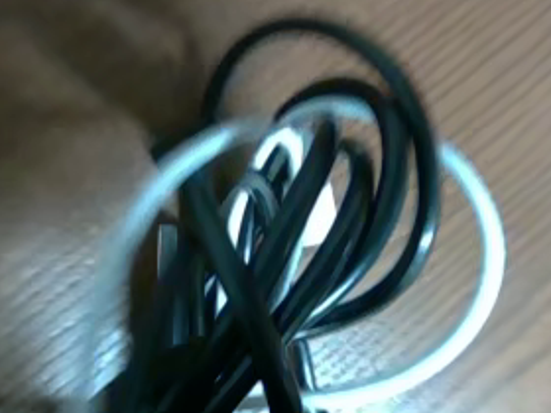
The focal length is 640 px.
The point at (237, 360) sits 10.8 centimetres from the camera.
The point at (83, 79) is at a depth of 15.2 centimetres.
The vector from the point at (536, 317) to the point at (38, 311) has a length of 15.7 centimetres.
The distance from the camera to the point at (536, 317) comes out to 21.3 centimetres.
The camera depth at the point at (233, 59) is 16.4 centimetres.
